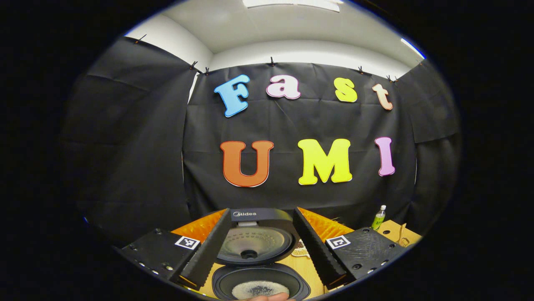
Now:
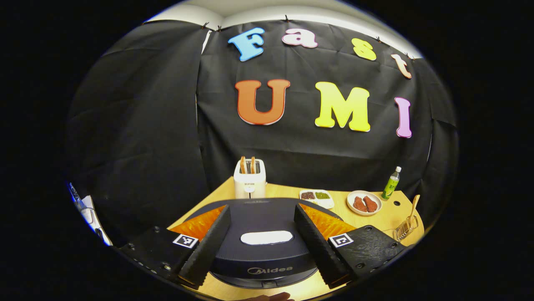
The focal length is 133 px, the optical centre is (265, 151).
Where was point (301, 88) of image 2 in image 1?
[285, 148]
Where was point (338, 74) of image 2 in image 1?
[319, 127]
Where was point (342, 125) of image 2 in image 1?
[324, 180]
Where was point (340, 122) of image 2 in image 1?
[322, 178]
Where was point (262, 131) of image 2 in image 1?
[248, 192]
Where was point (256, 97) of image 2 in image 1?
[241, 160]
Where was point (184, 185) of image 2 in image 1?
hidden
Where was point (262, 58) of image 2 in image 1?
[246, 115]
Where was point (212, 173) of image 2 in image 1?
hidden
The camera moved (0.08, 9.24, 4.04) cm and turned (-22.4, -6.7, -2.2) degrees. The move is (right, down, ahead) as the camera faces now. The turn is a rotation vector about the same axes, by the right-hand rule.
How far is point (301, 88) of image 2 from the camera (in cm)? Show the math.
Same point in image 1: (285, 148)
Lens distortion: too large to triangulate
Depth by eye ≈ 62.6 cm
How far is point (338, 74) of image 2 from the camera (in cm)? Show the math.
Same point in image 1: (319, 127)
Lens distortion: too large to triangulate
Depth by eye ≈ 55.2 cm
